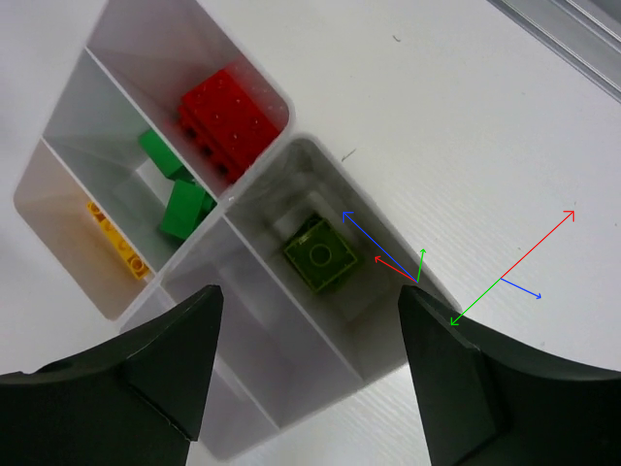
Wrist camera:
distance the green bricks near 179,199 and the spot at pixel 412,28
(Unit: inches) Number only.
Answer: 8.0
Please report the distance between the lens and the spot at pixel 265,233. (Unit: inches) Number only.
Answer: 9.1
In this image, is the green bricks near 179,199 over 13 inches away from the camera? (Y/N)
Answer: N
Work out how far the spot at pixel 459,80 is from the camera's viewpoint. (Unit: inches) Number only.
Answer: 10.7
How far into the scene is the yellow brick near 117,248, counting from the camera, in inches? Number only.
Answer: 10.1
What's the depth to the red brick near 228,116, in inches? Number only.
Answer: 8.9
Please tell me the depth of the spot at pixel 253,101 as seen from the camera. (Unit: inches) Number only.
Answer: 8.9
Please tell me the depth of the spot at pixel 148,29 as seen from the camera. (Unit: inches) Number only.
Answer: 7.0
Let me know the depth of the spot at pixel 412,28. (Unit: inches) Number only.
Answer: 10.8
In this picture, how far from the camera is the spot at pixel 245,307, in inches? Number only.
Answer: 10.3
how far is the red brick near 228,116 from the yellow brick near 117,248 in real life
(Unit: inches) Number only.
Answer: 4.7
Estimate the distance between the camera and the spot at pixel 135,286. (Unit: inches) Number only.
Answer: 9.8
